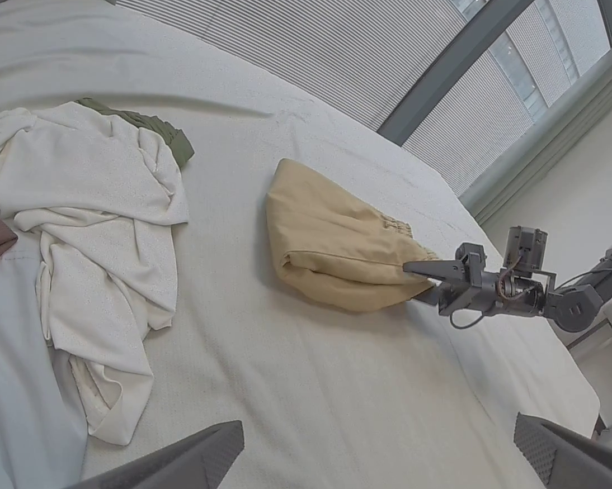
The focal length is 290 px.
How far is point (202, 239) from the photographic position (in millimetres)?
305

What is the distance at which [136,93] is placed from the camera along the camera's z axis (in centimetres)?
41.7

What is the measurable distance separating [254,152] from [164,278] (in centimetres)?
32.4

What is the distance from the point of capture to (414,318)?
1.316 feet

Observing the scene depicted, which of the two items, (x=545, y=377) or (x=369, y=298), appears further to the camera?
(x=545, y=377)

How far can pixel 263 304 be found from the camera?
288mm

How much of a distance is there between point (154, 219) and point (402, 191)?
709mm

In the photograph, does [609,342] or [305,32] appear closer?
[305,32]

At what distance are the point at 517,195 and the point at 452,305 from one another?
1.882 metres

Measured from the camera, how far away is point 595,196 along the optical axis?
1.285 metres

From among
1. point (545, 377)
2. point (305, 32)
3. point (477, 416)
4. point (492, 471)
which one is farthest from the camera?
point (305, 32)

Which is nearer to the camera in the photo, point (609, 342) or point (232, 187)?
point (232, 187)

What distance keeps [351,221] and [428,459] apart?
1.035 feet

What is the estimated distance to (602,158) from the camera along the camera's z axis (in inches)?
49.78

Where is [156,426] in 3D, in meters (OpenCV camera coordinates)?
(-0.107, 0.116, 0.167)

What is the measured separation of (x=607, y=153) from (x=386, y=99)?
1.547 metres

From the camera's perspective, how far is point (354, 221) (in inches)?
16.32

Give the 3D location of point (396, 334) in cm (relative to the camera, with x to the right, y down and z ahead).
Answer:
(11.7, 11.8, 35.6)

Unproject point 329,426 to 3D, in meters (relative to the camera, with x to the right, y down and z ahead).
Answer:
(0.015, 0.158, 0.224)

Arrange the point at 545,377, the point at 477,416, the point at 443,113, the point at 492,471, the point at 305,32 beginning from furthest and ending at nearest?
the point at 443,113 > the point at 305,32 > the point at 545,377 > the point at 477,416 > the point at 492,471

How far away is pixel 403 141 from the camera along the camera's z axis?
142.5 cm

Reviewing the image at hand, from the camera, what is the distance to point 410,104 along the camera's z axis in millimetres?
1348

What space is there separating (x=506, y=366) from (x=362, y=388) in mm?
365
